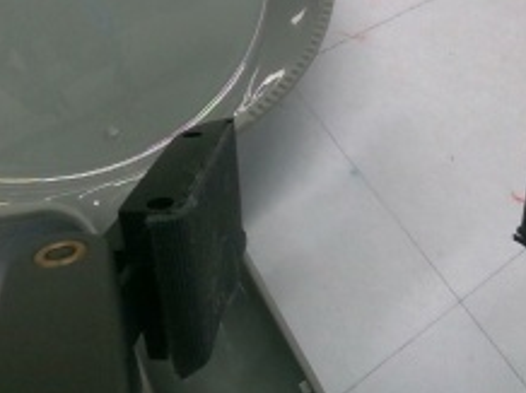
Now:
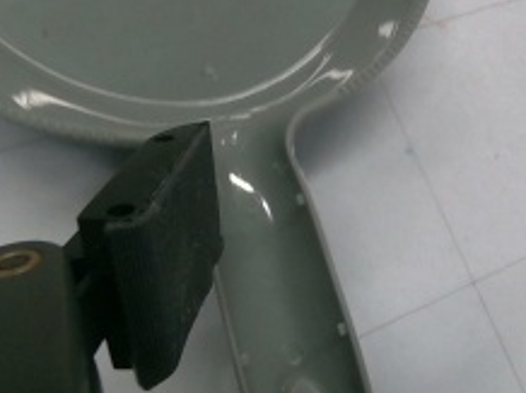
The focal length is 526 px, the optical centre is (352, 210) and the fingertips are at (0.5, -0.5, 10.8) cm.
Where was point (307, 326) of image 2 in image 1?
out of view
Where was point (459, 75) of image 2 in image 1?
[392, 83]
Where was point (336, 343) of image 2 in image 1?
out of view
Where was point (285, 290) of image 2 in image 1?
[235, 357]
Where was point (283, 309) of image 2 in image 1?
[236, 381]
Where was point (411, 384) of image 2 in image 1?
out of view
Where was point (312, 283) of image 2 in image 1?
[265, 341]
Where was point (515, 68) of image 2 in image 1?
[449, 65]
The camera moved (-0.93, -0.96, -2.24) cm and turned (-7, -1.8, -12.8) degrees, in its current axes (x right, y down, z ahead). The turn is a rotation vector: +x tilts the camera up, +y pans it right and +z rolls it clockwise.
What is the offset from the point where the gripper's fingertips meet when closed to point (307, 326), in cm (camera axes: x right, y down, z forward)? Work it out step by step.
Match in image 1: out of view, so can't triangulate
Estimated depth: about 13.8 cm
Right of the camera = (x - centre x) * depth / focal length = (307 - 352) * 13.8 / 526 = -1.2 cm
Down from the camera = (y - centre y) * depth / focal length = (326 - 210) * 13.8 / 526 = 3.0 cm
Offset = (right, down, depth) - fingertips = (-1.2, 3.0, 13.8) - (0.5, -0.5, 10.8) = (-1.7, 3.5, 3.0) cm
Between the fingers? no
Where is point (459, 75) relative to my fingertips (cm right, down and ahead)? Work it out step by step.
Match in image 1: (392, 83)
Lens distortion: small
Corrected for the turn = (392, 83) rotated by (7, 1.8, 12.8) degrees = (446, 27)
Shift in y = 27 - 75 = -48 px
Pixels from centre = 27 - 210 = -183 px
Depth = (focal length * move down - pixels from centre * move ahead) / shift = (526 * (-0.96) - (-183) * (-2.24)) / (-48) = (-504.96 - 409.92) / (-48) = -914.88 / (-48) = 19.1 cm
Right of the camera = (x - centre x) * depth / focal length = (459 - 352) * 19.1 / 526 = 3.9 cm
Down from the camera = (y - centre y) * depth / focal length = (75 - 210) * 19.1 / 526 = -4.9 cm
Offset = (right, down, depth) - fingertips = (3.9, -4.9, 19.1) - (0.5, -0.5, 10.8) = (3.4, -4.4, 8.3) cm
Between the fingers? no
